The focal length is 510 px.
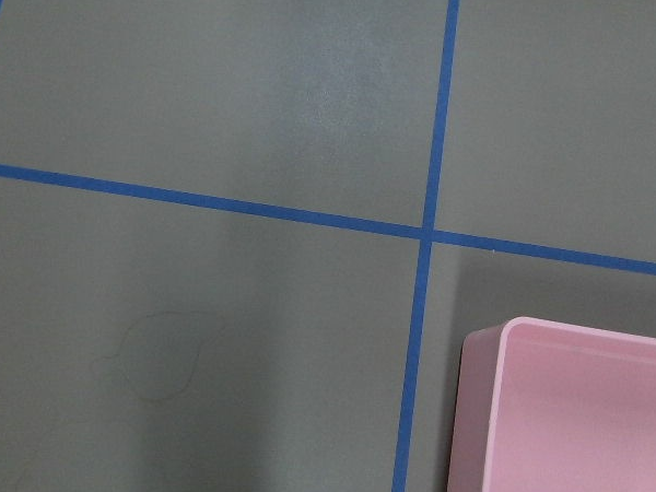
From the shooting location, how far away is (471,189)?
0.432 metres

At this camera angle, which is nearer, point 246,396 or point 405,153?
point 246,396

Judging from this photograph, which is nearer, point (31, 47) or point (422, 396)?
point (422, 396)

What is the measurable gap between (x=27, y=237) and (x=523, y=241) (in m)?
0.408

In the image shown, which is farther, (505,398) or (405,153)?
(405,153)

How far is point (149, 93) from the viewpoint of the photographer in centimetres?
43.1

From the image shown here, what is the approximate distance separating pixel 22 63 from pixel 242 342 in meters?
0.306

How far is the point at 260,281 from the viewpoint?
41.1 centimetres

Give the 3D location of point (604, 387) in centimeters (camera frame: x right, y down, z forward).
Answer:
(22.2, 11.4, 40.9)

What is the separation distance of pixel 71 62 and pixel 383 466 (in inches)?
16.66

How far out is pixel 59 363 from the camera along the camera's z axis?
0.394 meters

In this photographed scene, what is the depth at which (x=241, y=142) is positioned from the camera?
0.428 m

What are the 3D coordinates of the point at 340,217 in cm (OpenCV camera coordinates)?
(1.0, -2.4, 42.3)

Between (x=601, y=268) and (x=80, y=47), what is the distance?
1.589 ft

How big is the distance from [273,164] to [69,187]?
6.68 inches

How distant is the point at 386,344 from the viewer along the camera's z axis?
408 millimetres

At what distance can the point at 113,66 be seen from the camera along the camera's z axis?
433 millimetres

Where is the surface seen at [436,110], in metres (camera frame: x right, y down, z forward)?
(0.095, -0.118, 0.441)

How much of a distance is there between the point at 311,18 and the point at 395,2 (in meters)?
0.078

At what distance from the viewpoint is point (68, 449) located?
0.385m

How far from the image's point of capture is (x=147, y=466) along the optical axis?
1.265ft
